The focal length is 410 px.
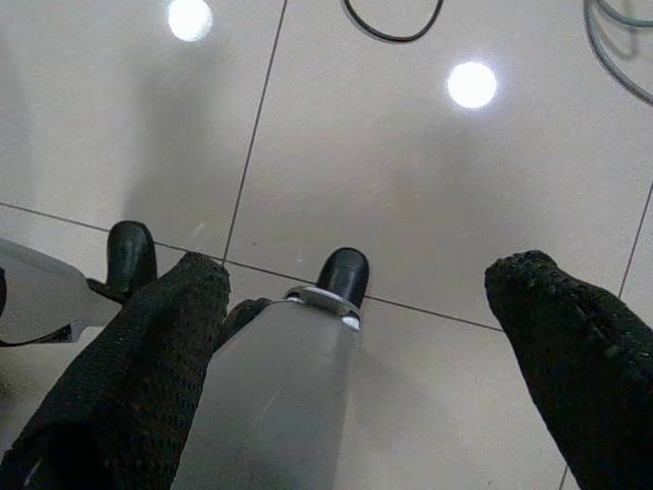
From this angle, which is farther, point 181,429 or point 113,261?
point 113,261

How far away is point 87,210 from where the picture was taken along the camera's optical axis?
23.87 inches

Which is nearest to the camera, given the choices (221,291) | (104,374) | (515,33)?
(104,374)

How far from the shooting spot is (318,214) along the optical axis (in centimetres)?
59.5

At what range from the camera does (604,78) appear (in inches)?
22.21

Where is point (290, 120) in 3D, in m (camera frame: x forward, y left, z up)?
(0.590, 0.052, 0.171)

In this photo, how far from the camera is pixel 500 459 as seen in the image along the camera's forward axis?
597 mm

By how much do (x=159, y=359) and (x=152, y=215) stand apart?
1.919 ft

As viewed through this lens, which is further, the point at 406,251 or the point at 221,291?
the point at 406,251

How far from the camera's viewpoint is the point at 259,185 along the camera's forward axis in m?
0.596

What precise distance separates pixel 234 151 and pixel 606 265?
0.559 metres

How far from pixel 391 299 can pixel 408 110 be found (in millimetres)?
270

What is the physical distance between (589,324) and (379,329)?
0.543 meters

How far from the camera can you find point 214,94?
0.591 metres

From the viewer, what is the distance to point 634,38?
1.831 feet

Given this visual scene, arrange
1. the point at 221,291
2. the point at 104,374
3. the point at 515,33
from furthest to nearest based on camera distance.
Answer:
the point at 515,33 > the point at 221,291 > the point at 104,374

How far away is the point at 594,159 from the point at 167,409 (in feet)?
2.166

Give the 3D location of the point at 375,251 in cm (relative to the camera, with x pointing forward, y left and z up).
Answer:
(59.3, -7.1, -1.6)

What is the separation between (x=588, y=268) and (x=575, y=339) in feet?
2.011

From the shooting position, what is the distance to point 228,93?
59.0 cm

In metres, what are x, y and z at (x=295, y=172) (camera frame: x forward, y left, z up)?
(0.593, 0.045, 0.098)

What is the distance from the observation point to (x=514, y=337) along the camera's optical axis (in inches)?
3.66
